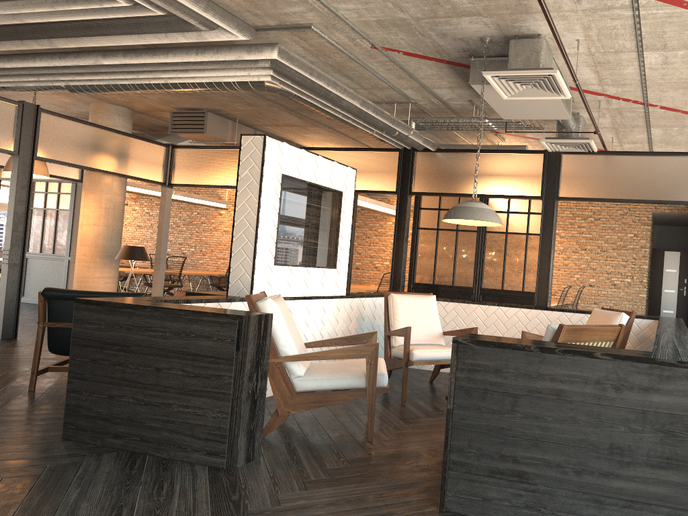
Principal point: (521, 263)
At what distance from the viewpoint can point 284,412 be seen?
3.55m

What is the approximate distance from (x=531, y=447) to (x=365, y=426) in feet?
6.00

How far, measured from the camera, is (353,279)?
42.3 feet

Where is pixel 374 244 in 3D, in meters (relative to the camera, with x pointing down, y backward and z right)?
(-0.43, -12.79, -3.36)

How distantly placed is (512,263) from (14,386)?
17.8 ft

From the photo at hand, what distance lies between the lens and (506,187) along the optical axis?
23.1 feet

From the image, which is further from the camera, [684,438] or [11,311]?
[11,311]

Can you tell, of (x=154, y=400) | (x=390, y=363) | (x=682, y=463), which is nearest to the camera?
(x=682, y=463)

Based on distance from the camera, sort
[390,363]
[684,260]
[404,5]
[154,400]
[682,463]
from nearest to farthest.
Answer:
[682,463]
[154,400]
[404,5]
[390,363]
[684,260]

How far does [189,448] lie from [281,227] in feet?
6.84

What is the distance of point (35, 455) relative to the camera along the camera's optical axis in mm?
2980

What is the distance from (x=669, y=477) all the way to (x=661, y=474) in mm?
35

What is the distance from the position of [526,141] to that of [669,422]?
6.19 metres

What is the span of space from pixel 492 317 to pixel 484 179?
6.24 ft

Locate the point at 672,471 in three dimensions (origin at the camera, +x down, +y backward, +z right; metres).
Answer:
(0.89, -2.41, 0.66)

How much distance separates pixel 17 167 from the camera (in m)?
6.43

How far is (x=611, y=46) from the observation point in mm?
4639

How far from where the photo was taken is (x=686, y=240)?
13559mm

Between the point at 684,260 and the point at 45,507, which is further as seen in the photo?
the point at 684,260

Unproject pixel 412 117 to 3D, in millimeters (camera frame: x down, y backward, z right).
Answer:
(-1738, -6634, -1300)

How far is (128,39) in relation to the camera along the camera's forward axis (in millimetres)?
4225

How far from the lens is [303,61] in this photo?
180 inches
